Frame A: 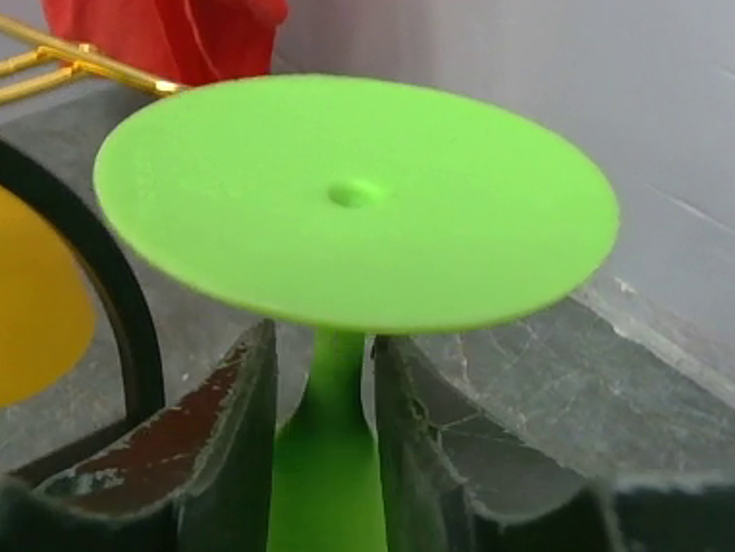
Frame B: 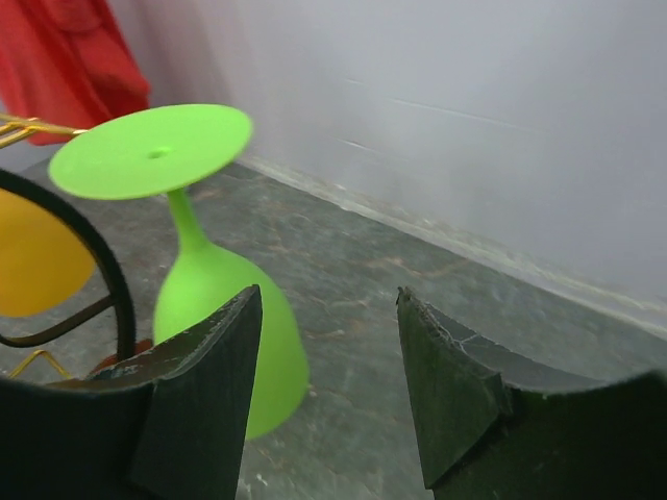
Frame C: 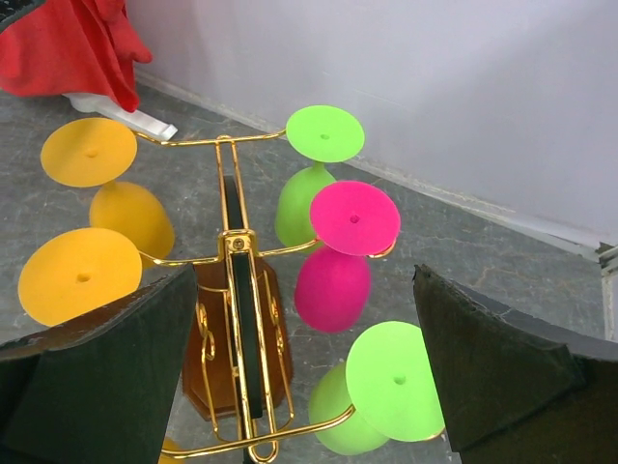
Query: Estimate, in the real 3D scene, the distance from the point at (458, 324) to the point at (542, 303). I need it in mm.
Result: Approximately 614 mm.
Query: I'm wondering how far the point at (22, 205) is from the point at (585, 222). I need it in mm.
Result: Looks like 921 mm.
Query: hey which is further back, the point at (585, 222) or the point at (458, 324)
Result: It would be the point at (585, 222).
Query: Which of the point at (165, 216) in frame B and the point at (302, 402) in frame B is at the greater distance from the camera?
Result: Looks like the point at (165, 216) in frame B.
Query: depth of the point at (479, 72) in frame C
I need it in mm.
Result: Roughly 489 mm.
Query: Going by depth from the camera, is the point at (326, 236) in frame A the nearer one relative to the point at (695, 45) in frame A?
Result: Yes.
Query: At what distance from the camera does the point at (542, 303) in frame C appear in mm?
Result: Maybe 611 mm.
